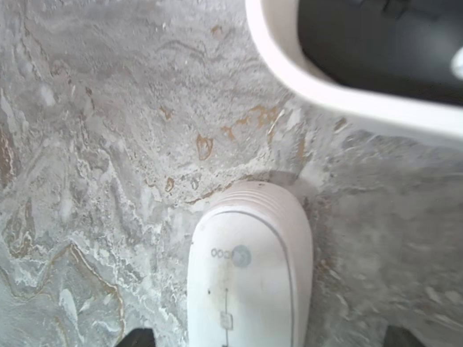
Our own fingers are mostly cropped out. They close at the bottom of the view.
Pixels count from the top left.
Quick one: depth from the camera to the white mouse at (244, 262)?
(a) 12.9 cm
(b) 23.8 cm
(a) 12.9 cm
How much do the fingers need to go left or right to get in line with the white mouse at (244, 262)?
left: 1.3 cm
